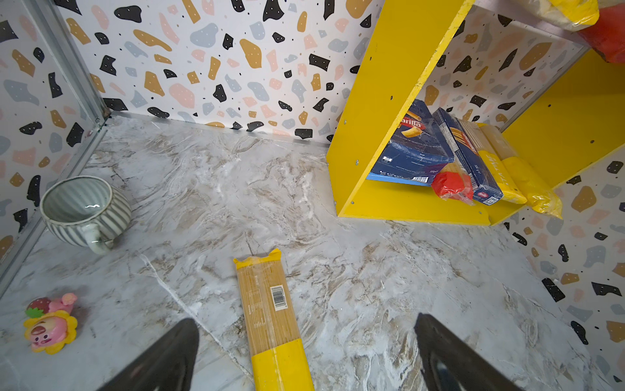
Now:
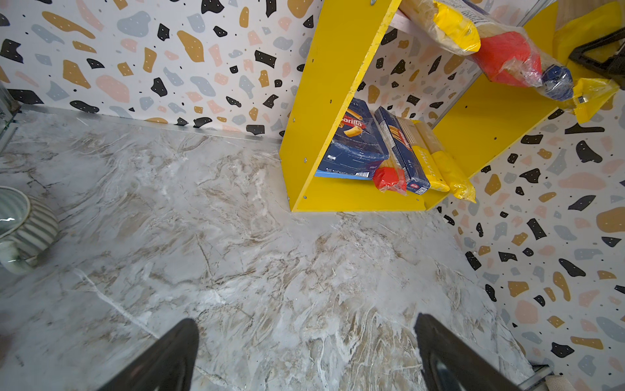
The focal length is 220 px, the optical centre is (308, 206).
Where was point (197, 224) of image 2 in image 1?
[246, 223]
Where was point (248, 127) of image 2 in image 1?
[297, 131]
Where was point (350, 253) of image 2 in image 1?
[400, 266]
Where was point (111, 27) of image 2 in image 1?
[185, 40]
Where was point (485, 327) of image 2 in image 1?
[575, 376]
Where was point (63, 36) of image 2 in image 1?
[147, 51]
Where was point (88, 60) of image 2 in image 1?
[164, 70]
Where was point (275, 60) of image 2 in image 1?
[328, 63]
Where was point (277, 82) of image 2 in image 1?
[329, 85]
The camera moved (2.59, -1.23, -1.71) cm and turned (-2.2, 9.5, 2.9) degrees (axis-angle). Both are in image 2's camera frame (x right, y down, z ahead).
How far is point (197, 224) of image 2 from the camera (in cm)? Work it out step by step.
Same point in image 1: (246, 223)
Lens distortion: small
Corrected for the turn = (246, 223) rotated by (2.2, -9.5, -2.9) degrees = (205, 220)
Disparity in x = 205 − 197 = 8 px, too small to triangulate
Depth by eye ≈ 45.8 cm
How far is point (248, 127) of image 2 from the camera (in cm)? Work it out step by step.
Same point in image 1: (297, 131)
Lens distortion: small
Corrected for the turn = (297, 131) rotated by (2.2, -9.5, -2.9) degrees = (255, 121)
Disparity in x = 255 − 248 = 7 px, too small to triangulate
Depth by eye ≈ 67.0 cm
